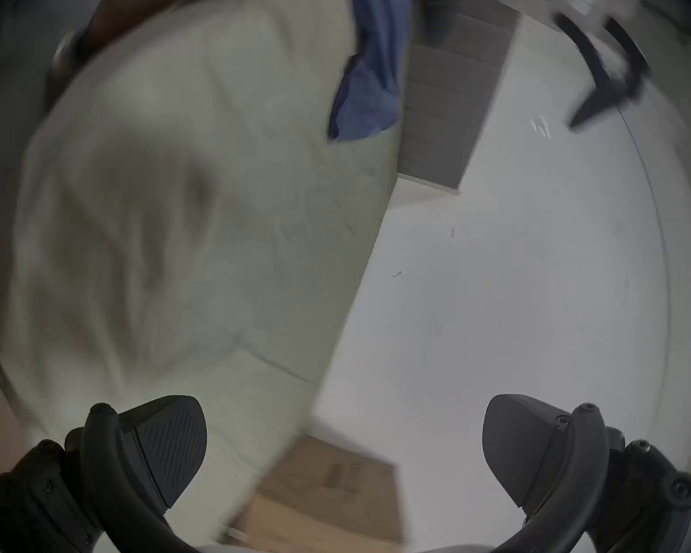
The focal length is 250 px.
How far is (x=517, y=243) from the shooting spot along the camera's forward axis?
1220 millimetres

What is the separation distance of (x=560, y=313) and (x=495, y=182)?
88.6 cm

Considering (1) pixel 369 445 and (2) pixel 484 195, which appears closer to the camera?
(1) pixel 369 445

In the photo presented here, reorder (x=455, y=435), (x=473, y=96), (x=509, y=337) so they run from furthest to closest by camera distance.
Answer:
1. (x=509, y=337)
2. (x=455, y=435)
3. (x=473, y=96)

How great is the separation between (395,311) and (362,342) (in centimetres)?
22.4

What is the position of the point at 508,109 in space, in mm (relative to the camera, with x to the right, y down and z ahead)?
(1347, -1388, 1482)

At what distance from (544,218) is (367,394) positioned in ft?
4.88

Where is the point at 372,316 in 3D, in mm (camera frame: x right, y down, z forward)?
(133, 201, 1233)

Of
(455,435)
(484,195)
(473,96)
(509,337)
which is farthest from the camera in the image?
(484,195)

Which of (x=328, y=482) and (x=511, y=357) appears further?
(x=511, y=357)

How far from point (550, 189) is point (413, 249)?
1122mm

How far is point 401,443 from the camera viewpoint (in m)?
1.02

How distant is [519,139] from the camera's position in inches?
55.51

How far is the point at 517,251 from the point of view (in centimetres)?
120.8

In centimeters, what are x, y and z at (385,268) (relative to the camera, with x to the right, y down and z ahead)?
(20.8, -4.1, 129.8)

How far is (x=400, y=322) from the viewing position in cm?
120.6

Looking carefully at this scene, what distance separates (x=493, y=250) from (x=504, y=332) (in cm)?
45.4

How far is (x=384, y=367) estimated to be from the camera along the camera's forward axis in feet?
3.77

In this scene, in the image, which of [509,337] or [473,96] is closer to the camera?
[473,96]

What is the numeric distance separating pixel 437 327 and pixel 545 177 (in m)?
1.34

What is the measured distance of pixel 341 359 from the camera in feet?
3.89

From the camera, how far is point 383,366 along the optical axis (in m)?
1.15

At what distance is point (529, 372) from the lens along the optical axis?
1.00 metres
